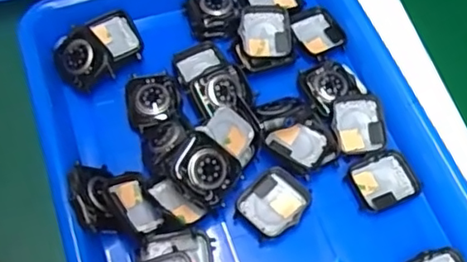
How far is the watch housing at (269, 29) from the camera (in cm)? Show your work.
Edges: (237, 32), (291, 32)
Real size ≈ 4.2 cm
Apparent size = 291 - 237 = 54 px
Focal length ≈ 590 px
Depth = focal length × real size / apparent size = 590 × 4.2 / 54 = 45.9 cm
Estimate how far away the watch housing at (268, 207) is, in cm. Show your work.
Edges: (296, 179), (253, 228)
Real size ≈ 4.3 cm
Apparent size = √((296 - 253)² + (228 - 179)²) = 65 px
Depth = focal length × real size / apparent size = 590 × 4.3 / 65 = 39.0 cm
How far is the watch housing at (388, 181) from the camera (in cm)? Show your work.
Edges: (355, 192), (410, 167)
Real size ≈ 4.1 cm
Apparent size = √((410 - 355)² + (192 - 167)²) = 60 px
Depth = focal length × real size / apparent size = 590 × 4.1 / 60 = 40.3 cm
